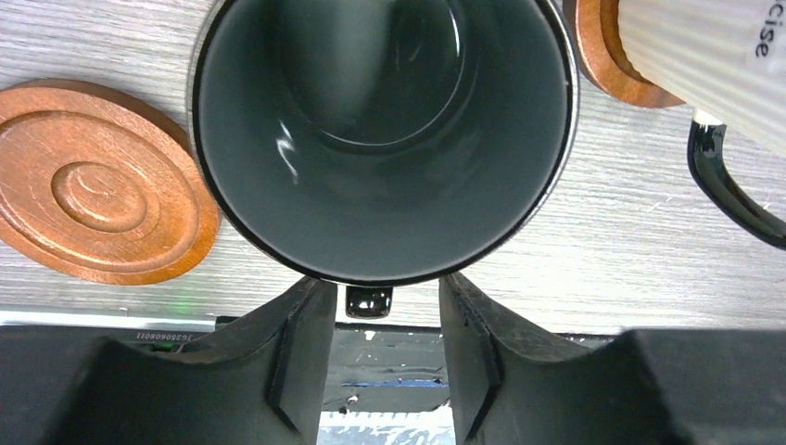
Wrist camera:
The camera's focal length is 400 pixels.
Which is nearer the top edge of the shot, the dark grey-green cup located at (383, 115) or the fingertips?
The dark grey-green cup located at (383, 115).
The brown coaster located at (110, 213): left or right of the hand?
Left.
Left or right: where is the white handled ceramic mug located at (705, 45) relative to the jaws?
Right.
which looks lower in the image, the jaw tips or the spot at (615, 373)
The spot at (615, 373).
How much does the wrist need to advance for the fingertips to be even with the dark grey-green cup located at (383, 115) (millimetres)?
Approximately 31 mm.
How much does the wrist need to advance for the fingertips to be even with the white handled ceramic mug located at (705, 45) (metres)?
Approximately 0.034 m.
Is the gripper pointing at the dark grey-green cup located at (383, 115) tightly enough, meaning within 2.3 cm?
No.
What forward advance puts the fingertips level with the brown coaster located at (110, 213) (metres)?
Approximately 0.049 m.
